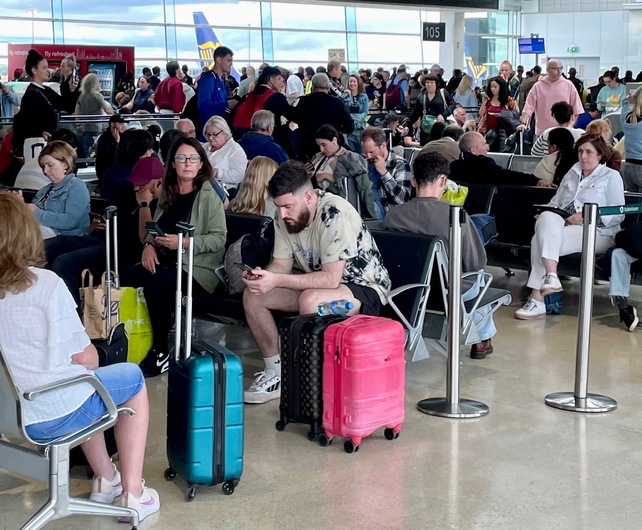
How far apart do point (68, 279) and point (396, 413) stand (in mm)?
2585

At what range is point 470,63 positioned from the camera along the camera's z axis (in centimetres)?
3412

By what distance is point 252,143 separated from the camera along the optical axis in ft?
25.6

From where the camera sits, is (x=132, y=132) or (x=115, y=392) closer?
(x=115, y=392)

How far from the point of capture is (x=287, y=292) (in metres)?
4.62

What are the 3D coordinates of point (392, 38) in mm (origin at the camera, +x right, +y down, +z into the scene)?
(2374, -7487, 29953)

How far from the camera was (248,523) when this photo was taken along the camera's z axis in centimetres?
324

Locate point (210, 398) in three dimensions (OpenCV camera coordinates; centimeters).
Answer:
(-41, 49, 336)

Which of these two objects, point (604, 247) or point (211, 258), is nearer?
point (211, 258)

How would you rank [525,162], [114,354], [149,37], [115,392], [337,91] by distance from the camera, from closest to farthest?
1. [115,392]
2. [114,354]
3. [525,162]
4. [337,91]
5. [149,37]

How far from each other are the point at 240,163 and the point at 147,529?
4466mm

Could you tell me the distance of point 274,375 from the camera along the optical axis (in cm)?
466

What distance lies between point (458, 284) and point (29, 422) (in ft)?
7.09

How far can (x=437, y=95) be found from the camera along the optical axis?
40.1 ft

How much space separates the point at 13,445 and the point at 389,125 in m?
10.9

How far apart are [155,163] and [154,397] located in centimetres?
196

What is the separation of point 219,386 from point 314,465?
665 mm

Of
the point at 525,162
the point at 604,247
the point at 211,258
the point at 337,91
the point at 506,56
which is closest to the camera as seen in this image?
the point at 211,258

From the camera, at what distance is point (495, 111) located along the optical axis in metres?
12.0

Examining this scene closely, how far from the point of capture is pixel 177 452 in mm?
3467

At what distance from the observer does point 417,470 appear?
3.71 m

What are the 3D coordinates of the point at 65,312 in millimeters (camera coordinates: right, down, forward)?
(-804, 149, 2855)

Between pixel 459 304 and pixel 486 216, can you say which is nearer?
pixel 459 304
